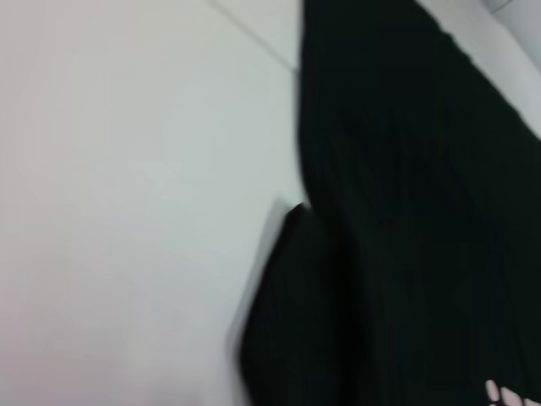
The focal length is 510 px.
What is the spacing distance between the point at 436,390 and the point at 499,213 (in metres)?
0.242

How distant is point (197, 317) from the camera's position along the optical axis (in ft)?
0.676

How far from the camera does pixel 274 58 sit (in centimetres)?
32.6

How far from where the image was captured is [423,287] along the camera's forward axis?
33.1 centimetres

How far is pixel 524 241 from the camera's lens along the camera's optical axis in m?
0.499

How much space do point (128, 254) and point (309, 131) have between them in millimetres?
159

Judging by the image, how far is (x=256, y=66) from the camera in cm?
30.9

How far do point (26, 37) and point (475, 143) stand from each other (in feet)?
1.414

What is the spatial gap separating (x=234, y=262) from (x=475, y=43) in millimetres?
567

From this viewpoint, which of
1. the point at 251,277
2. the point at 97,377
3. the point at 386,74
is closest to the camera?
the point at 97,377

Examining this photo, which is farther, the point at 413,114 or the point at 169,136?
the point at 413,114

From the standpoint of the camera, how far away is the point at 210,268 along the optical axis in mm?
221

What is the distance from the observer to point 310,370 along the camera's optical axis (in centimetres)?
23.5

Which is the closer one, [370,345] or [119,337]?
[119,337]

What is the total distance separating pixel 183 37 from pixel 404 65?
0.257 metres

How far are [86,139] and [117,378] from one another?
0.092m

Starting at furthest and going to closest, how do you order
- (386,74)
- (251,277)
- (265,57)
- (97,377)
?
(386,74) > (265,57) > (251,277) > (97,377)

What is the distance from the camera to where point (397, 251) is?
1.070ft

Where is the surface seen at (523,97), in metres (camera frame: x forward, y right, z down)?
(0.727, 0.361, -0.151)

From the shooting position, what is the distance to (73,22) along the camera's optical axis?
223mm

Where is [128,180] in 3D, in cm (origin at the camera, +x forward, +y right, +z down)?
(21.0, -5.5, -1.0)

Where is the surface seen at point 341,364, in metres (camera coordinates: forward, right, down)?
(0.250, 0.037, 0.077)

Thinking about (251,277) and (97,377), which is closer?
(97,377)
